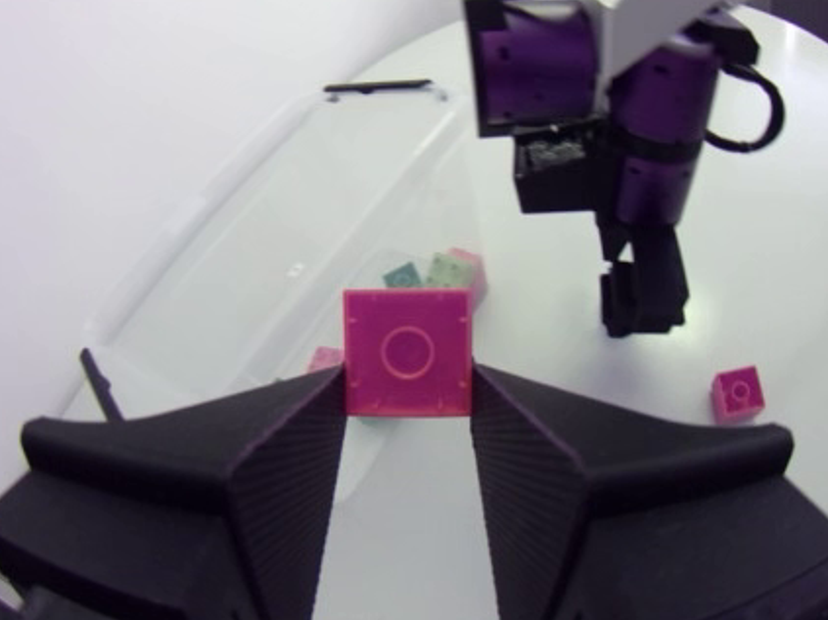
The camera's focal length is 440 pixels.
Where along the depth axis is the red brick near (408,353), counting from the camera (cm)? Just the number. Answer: 10
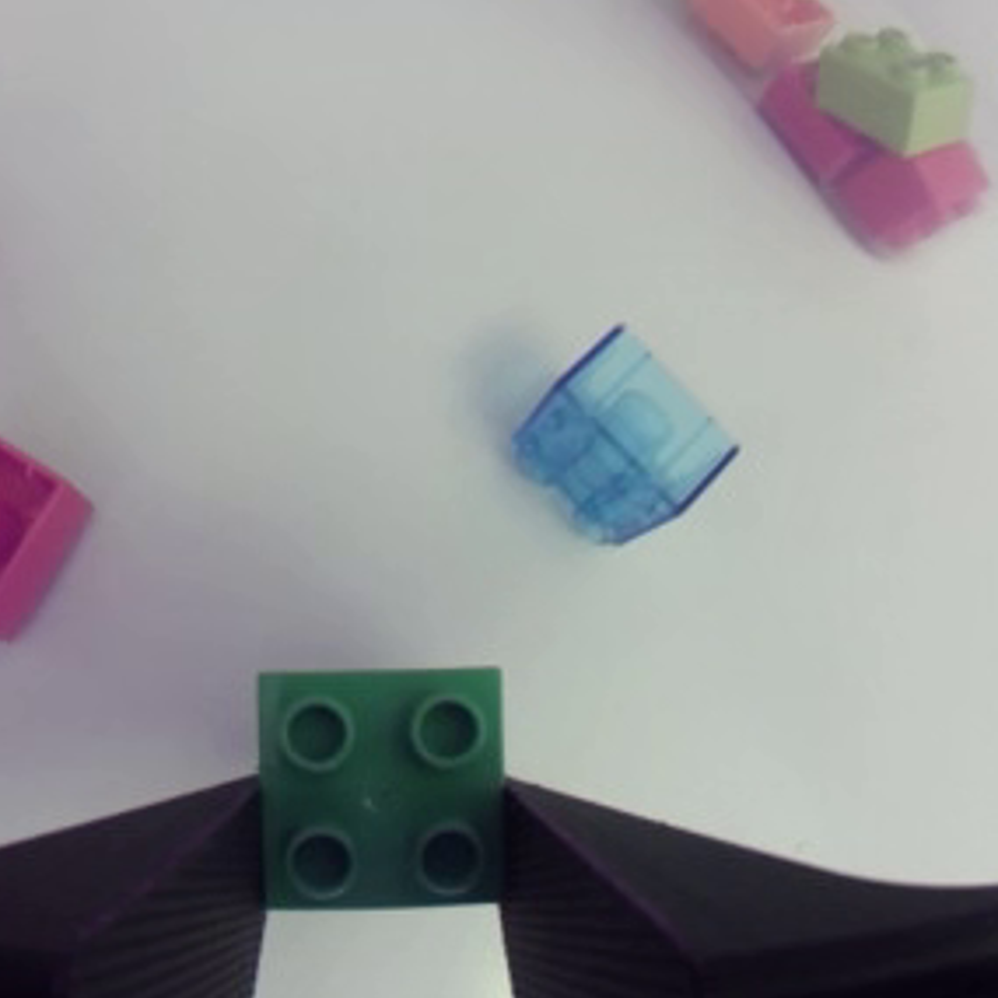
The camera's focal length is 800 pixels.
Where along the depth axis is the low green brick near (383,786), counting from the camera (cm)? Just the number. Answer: 10
